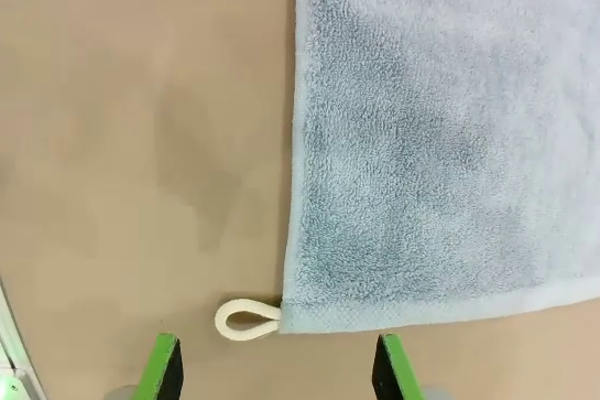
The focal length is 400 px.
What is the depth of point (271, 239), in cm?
17.8
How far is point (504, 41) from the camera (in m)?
0.145
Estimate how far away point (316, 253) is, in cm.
18.2
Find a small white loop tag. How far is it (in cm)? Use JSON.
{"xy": [236, 306], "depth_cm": 18.7}
